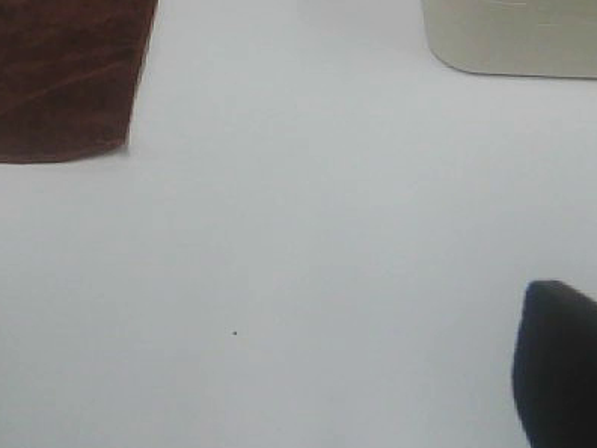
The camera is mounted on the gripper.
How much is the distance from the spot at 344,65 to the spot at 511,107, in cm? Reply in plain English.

The Euclidean distance from the spot at 344,65 to the spot at 511,107 measures 10.8 cm.

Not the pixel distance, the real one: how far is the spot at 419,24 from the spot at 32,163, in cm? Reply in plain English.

As the crow flies, the spot at 419,24 to the spot at 32,163 is 27.3 cm.

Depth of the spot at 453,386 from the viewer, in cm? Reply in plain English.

The spot at 453,386 lies at roughly 37.6 cm from the camera.

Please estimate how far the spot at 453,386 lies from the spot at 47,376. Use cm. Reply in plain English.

The spot at 453,386 and the spot at 47,376 are 19.3 cm apart.

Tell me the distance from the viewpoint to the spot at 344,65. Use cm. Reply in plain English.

The spot at 344,65 appears at a camera distance of 48.9 cm.

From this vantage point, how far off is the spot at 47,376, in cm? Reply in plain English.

The photo places the spot at 47,376 at a depth of 36.4 cm.

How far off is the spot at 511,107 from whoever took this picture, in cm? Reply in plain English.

In this image, the depth of the spot at 511,107 is roughly 47.7 cm.

